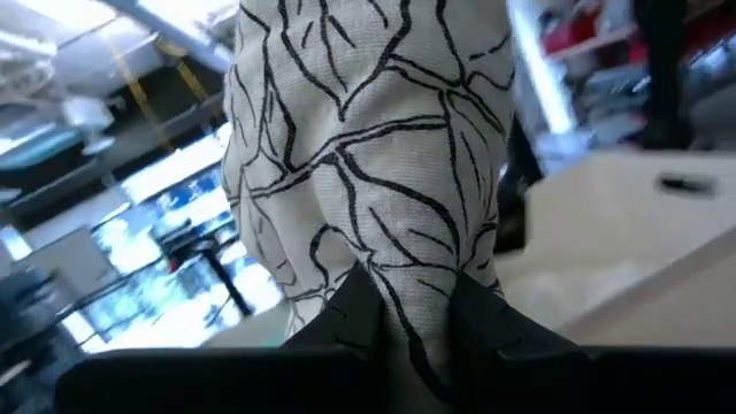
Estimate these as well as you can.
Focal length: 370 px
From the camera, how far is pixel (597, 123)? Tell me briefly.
It's 3.26 m away.

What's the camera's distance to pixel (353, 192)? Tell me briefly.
It's about 0.09 m away.

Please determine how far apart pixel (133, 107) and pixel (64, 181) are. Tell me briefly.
It's about 1.07 m.

